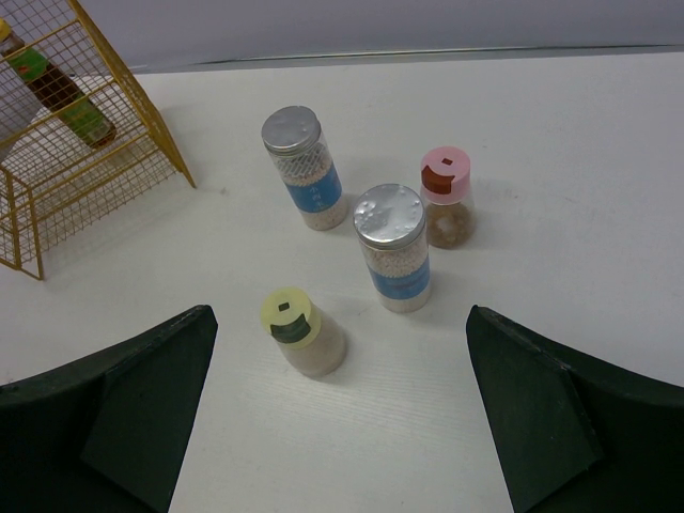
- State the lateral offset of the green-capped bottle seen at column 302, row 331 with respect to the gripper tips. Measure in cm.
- left by 3.1 centimetres
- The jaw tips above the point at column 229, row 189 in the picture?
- no
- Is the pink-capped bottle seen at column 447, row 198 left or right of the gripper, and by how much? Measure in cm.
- right by 10.2 centimetres
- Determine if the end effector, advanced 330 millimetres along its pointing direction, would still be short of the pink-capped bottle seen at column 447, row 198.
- no
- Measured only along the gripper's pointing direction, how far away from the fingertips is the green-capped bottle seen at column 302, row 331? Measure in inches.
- about 4.0 inches
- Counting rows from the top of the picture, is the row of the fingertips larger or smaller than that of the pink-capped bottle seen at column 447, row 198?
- larger
